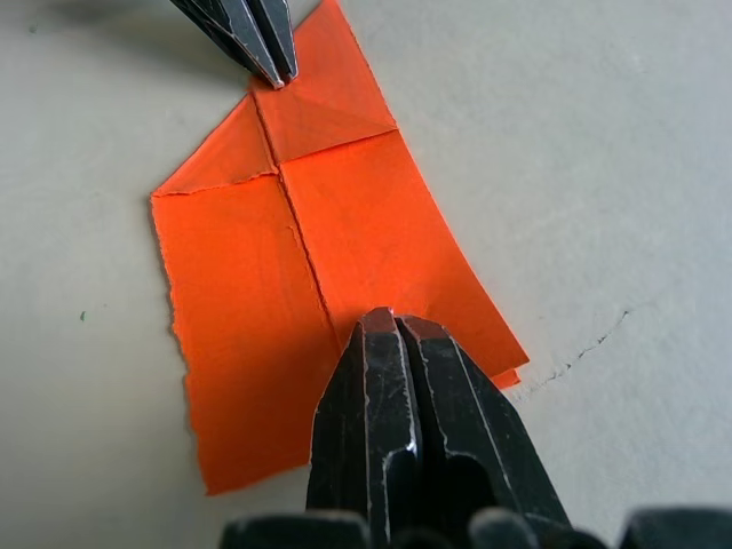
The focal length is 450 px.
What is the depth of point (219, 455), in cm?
9.5
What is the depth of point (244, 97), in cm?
14.2
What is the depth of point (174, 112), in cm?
13.9
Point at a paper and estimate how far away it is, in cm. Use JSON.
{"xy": [299, 223], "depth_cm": 11.8}
